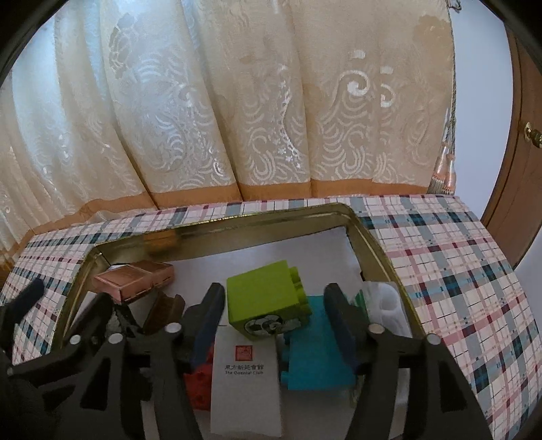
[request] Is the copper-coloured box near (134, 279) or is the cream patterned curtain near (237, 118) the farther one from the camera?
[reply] cream patterned curtain
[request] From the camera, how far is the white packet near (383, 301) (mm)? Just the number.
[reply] 103
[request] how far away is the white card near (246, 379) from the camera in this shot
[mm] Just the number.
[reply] 100
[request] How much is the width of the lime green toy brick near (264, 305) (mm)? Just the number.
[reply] 43
